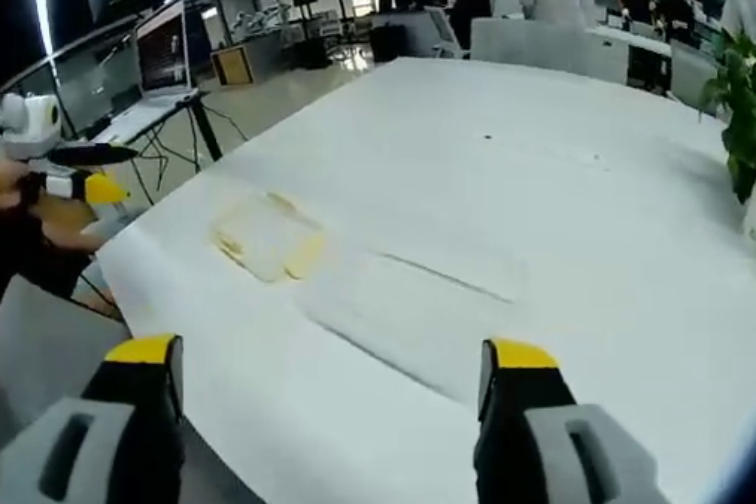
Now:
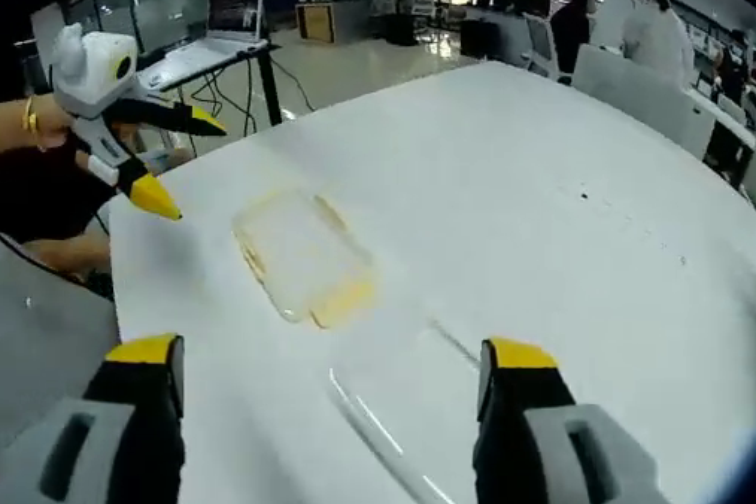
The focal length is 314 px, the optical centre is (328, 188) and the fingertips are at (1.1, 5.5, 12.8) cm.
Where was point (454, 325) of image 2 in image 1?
[403, 252]
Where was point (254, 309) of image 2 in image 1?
[238, 283]
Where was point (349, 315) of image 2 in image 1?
[315, 266]
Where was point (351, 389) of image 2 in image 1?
[328, 314]
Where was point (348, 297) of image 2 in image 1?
[310, 254]
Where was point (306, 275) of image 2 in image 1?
[275, 248]
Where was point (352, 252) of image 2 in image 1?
[305, 224]
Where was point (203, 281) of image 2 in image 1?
[194, 279]
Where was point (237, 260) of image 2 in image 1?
[218, 255]
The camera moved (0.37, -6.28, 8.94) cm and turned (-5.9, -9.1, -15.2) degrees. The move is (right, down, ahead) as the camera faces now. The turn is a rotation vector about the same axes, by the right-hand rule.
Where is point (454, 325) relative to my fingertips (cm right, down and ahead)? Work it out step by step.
In image 1: (403, 252)
Lens distortion: too large to triangulate
Estimated depth: about 24.1 cm
Right of the camera: about 11.0 cm
Down from the camera: about 12.0 cm
Offset = (right, down, depth) - fingertips = (11.0, 12.0, 24.1) - (1.1, 5.5, 12.8) = (9.9, 6.5, 11.3) cm
Would the fingertips close on that exact spot? no
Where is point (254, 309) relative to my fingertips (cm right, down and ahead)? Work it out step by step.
In image 1: (238, 283)
Lens distortion: small
Without the rotation = (238, 283) rotated by (5.9, 9.1, 15.2) degrees = (275, 227)
Parallax in y = 227 - 309 = -82 px
Pixels from centre = 227 - 188 = 39 px
Depth = (focal length * move down - pixels from centre * move ahead) / parallax = (314 * (-6.28) - 39 * 8.94) / (-82) = (-1971.92 - 348.66) / (-82) = -2320.58 / (-82) = 28.3 cm
Right of the camera: about -7.2 cm
Down from the camera: about 11.7 cm
Offset = (right, down, depth) - fingertips = (-7.2, 11.7, 28.3) - (1.1, 5.5, 12.8) = (-8.3, 6.2, 15.5) cm
Would the fingertips close on that exact spot? no
